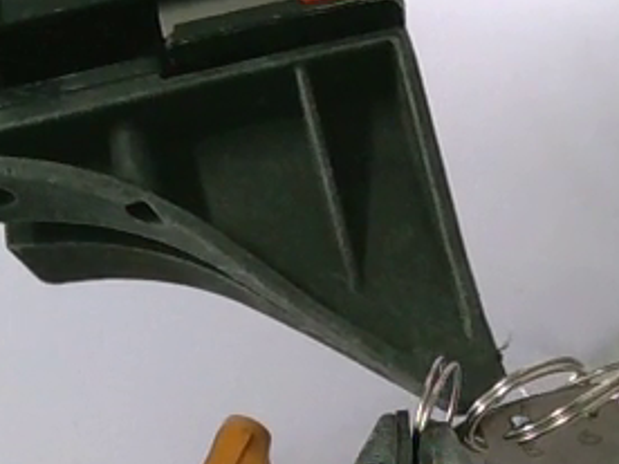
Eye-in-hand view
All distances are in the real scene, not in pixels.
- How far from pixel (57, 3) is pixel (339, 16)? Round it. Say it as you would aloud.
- six centimetres
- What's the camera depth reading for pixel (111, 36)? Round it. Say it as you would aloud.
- twenty centimetres
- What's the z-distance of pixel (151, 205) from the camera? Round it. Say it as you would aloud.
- nineteen centimetres
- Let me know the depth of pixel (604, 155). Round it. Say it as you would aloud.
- eighty centimetres
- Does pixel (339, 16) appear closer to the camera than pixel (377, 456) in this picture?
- nope
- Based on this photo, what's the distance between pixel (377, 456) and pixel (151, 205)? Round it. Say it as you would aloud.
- eight centimetres
